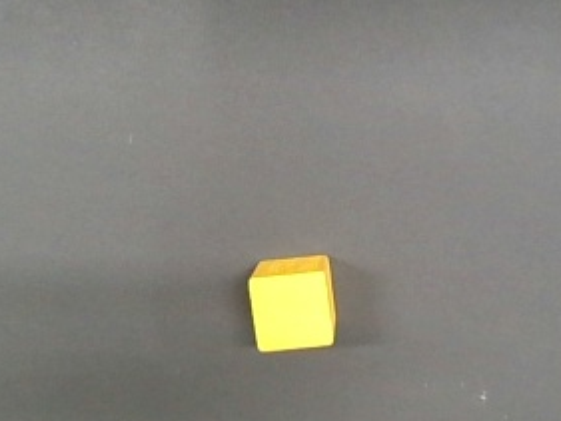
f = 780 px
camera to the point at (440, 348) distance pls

Close to 21.6 inches.

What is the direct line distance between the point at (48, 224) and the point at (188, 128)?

Approximately 4.9 inches.

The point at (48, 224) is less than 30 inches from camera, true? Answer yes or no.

Yes.

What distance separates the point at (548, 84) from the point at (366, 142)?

approx 5.0 inches

